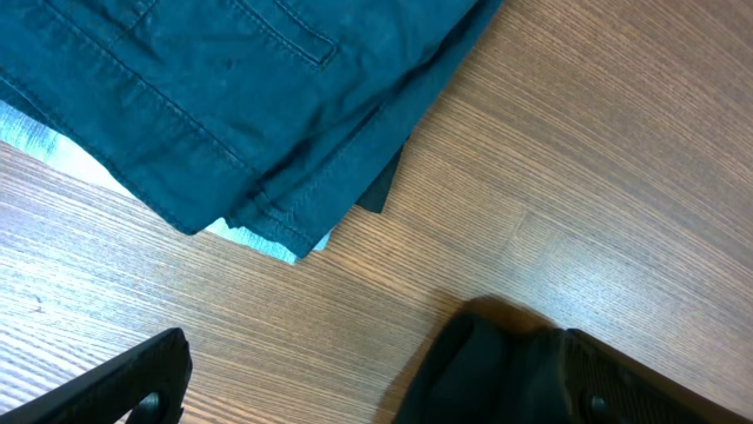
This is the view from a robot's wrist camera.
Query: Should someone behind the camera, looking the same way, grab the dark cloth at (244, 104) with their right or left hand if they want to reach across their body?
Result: right
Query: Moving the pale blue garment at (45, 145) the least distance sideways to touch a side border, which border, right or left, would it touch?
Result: left
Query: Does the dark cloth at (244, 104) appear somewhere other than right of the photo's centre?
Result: yes
